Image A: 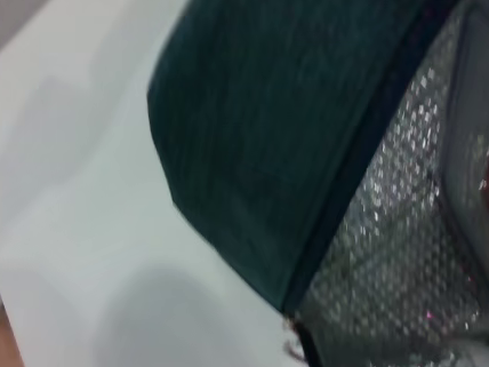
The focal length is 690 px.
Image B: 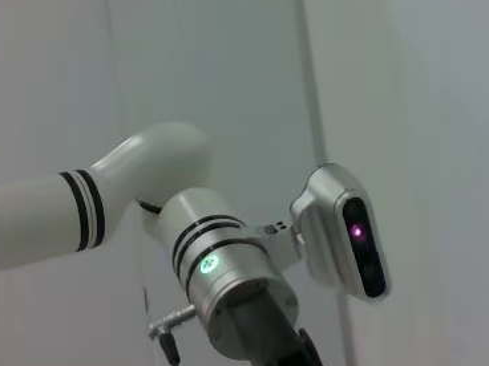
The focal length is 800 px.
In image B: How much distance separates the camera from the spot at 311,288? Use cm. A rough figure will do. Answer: Roughly 152 cm.
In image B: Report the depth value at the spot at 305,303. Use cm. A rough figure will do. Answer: Roughly 152 cm.
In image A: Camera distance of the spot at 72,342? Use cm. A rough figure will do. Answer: Roughly 45 cm.
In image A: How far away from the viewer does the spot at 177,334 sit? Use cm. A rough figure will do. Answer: Roughly 41 cm.
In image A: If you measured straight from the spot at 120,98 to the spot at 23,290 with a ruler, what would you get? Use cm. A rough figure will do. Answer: Roughly 17 cm.
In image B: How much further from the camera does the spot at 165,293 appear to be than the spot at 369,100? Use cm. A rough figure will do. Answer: Roughly 24 cm.
